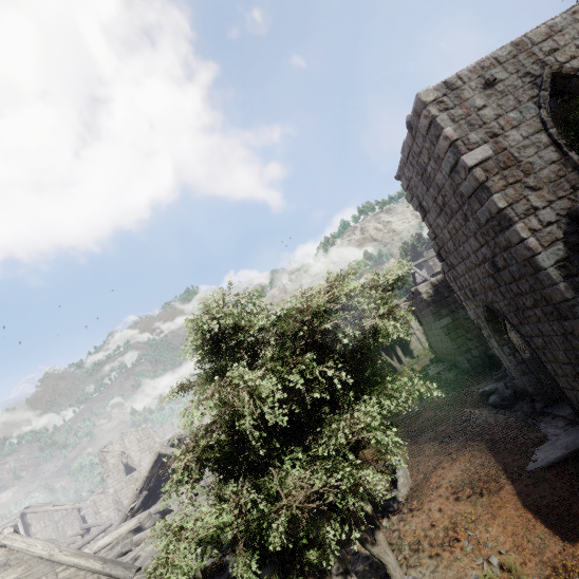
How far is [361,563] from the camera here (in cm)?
885

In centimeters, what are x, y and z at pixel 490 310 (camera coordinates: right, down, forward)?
(696, 70, 1139)

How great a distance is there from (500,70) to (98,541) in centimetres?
2600

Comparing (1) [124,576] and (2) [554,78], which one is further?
(1) [124,576]

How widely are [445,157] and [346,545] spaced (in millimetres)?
11675

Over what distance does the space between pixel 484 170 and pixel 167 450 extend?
22029 mm

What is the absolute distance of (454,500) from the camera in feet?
29.1

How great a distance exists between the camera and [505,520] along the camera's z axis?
25.3 feet

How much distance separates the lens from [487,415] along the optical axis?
12607mm

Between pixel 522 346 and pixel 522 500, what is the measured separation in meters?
5.24

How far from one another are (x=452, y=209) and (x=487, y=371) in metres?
10.5

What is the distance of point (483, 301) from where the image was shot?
36.7 feet

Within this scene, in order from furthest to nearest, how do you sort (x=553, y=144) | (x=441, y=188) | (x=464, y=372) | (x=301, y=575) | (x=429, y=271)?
(x=429, y=271) → (x=464, y=372) → (x=441, y=188) → (x=553, y=144) → (x=301, y=575)

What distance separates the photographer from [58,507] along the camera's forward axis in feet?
151

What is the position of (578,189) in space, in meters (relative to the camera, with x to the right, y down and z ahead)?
(6.74, -2.33, 7.56)

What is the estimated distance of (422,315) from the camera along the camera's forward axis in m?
20.3

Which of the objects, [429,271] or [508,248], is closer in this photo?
[508,248]

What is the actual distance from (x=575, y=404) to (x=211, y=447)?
32.7 feet

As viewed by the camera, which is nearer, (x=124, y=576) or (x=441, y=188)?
(x=441, y=188)

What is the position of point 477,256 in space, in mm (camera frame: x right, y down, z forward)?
(5762, -1028, 10107)

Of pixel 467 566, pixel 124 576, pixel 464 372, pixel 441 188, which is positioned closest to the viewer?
pixel 467 566

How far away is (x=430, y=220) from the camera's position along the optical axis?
11895 millimetres

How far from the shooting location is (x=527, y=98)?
811 cm
